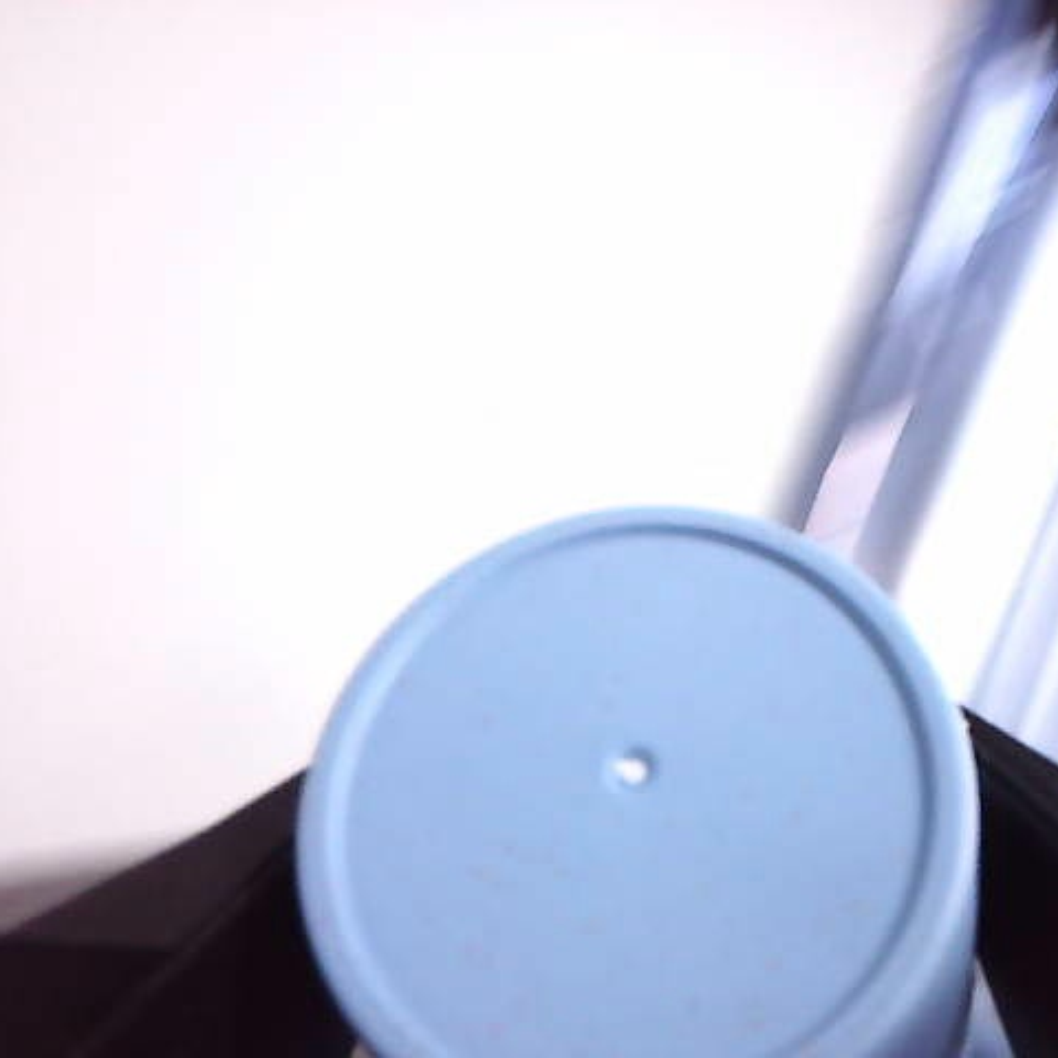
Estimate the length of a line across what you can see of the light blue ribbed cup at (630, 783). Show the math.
True size ≈ 5.9 cm
Edges: (307, 783), (973, 783)
Size in the image = 973 − 307 = 666 px
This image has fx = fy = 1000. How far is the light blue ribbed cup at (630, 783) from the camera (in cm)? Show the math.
Distance from the camera = focal length × true size ÷ size in the image = 1000 × 5.9 ÷ 666 = 8.9 cm
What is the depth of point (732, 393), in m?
1.167
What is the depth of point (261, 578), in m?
0.849
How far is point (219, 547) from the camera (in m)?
0.813
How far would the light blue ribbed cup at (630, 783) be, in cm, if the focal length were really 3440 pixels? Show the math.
Distance from the camera = focal length × true size ÷ size in the image = 3440 × 5.9 ÷ 666 = 30.5 cm
